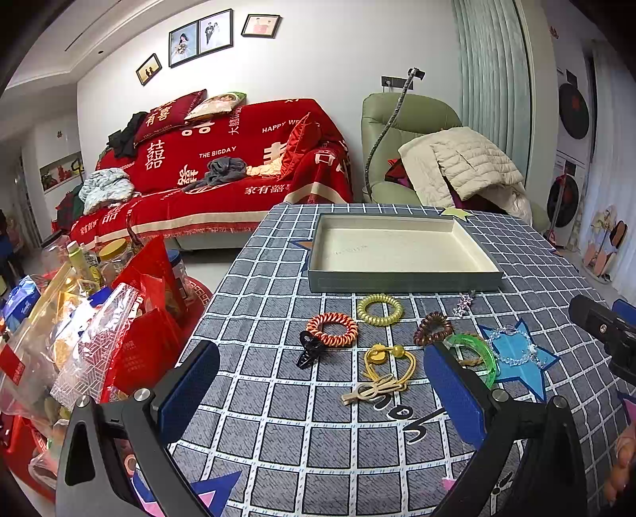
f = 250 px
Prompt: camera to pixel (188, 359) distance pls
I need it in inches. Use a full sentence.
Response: Measured from the camera, pixel (188, 359) is 3.3 in away.

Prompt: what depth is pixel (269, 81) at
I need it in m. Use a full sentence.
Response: Along the camera's viewing axis, pixel (269, 81) is 1.502 m out.

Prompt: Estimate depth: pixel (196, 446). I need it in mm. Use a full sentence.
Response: Along the camera's viewing axis, pixel (196, 446) is 155 mm out.

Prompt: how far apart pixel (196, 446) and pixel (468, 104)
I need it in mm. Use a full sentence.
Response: Pixel (468, 104) lies at a distance from pixel (196, 446) of about 2265 mm.

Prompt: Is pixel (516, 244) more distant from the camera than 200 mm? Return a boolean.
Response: true

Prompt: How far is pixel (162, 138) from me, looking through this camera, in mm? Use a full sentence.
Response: The depth of pixel (162, 138) is 1516 mm.

